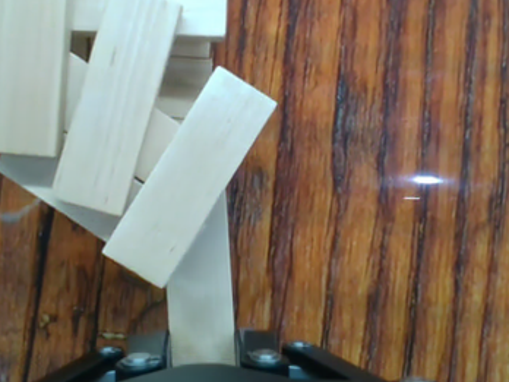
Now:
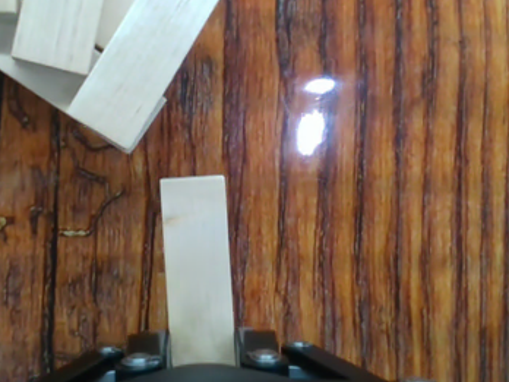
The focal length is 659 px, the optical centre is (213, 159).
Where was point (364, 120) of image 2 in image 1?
[422, 243]
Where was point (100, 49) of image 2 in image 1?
[140, 181]
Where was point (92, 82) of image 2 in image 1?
[128, 221]
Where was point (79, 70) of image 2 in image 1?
[114, 212]
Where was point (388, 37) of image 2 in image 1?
[453, 157]
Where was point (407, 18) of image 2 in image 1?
[476, 138]
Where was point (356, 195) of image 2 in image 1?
[407, 320]
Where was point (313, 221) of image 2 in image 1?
[359, 344]
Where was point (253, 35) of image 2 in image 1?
[308, 149]
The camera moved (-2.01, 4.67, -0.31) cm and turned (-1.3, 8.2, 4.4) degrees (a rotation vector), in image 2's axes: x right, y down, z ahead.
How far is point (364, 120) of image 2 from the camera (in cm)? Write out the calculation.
Match in image 1: (422, 243)
Lens distortion: small
Without the rotation = (422, 243) rotated by (1.3, -8.2, -4.4) degrees = (327, 213)
Shift in y = 213 - 120 = 93 px
Pixels from centre = 213 - 159 = 54 px
Depth = (focal length × move down - pixels from centre × move ahead) / shift = (659 × 4.67 - 54 × (-0.31)) / 93 = (3077.53 - (-16.74)) / 93 = 3094.27 / 93 = 33.3 cm
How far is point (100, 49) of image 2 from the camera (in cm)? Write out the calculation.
Match in image 1: (140, 181)
Lens distortion: small
Without the rotation = (140, 181) rotated by (1.3, -8.2, -4.4) degrees = (44, 176)
Shift in y = 176 - 49 = 127 px
Pixels from centre = 176 - 159 = 17 px
Depth = (focal length × move down - pixels from centre × move ahead) / shift = (659 × 4.67 - 17 × (-0.31)) / 127 = (3077.53 - (-5.27)) / 127 = 3082.8 / 127 = 24.3 cm
